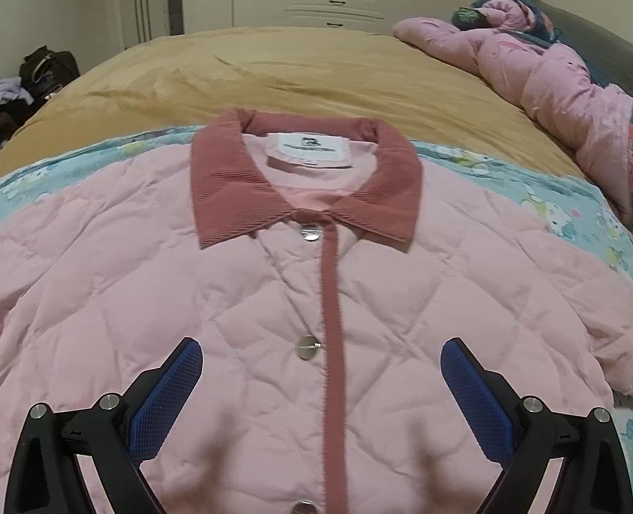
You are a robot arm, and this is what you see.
Estimate depth: the metal snap buttons at (306, 346).
Answer:
169 mm, roughly.
i need the depth for the point at (343, 397)
Answer:
Its depth is about 151 mm.
From the camera, how far is the point at (250, 335)?
Answer:
Looks like 170 mm.
Guess how far the pink quilted jacket at (235, 321) is from the lens.
Answer:
Depth: 175 mm.
In this image, which is closer: the point at (261, 421) or the tan bed cover at (320, 70)?
Answer:
The closer one is the point at (261, 421).
camera to the point at (507, 360) distance pls
Answer:
The camera is 161 mm from the point at (507, 360).
The point at (209, 502) or the point at (569, 245), farther from camera?
Answer:
the point at (569, 245)
